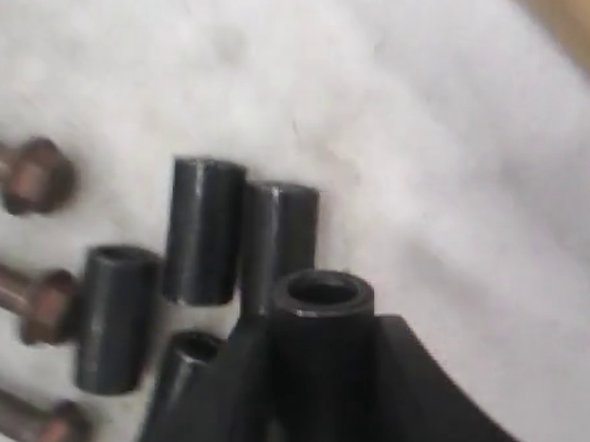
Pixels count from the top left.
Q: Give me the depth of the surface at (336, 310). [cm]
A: 10.2 centimeters
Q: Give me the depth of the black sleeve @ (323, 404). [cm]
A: 10.5 centimeters
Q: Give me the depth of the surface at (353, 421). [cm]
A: 10.8 centimeters
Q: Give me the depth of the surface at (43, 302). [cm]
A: 16.8 centimeters
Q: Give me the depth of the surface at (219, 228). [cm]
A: 15.8 centimeters
